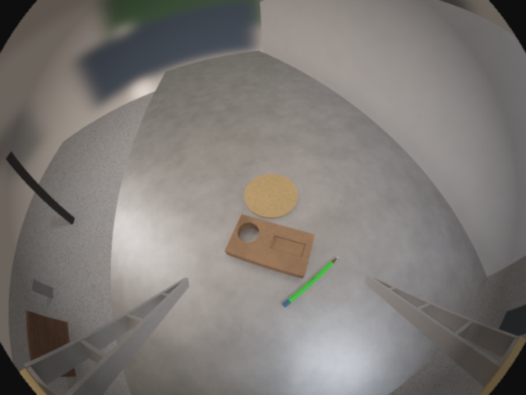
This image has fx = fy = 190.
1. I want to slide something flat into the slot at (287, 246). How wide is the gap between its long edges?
0.9 inches.
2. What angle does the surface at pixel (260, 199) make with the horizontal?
0 deg.
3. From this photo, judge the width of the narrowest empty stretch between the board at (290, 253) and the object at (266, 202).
0.6 inches.
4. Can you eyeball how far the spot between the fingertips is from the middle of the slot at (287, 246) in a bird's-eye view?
3.5 inches.
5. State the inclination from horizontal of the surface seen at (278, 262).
0 deg.
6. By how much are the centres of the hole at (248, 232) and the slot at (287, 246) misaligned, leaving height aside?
2.6 inches.
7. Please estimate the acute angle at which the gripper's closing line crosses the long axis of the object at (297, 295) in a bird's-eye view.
38 deg.
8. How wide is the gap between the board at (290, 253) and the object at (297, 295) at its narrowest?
0.4 inches.
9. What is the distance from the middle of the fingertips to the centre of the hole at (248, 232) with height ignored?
4.7 inches.
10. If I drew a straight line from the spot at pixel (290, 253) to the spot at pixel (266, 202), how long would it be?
4.4 inches.
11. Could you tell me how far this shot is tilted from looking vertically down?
36 deg.
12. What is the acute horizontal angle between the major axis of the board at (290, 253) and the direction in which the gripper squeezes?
19 deg.
